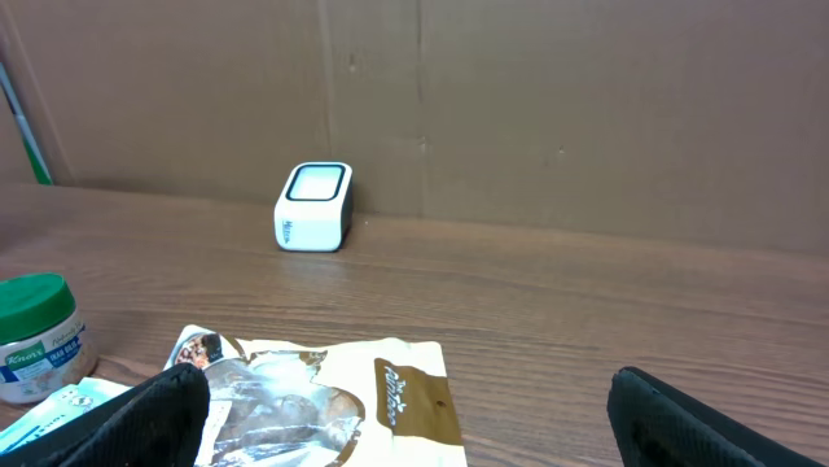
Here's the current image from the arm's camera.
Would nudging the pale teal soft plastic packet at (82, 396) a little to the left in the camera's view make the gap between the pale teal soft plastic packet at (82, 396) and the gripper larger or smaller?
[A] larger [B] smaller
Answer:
[A]
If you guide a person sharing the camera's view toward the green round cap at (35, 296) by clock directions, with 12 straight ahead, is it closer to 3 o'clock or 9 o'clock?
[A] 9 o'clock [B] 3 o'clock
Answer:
[A]
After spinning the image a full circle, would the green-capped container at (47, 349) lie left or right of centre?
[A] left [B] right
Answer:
[A]
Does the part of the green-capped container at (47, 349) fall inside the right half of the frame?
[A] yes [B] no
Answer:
[B]
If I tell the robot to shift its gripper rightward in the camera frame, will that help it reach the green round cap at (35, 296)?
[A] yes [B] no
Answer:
[B]
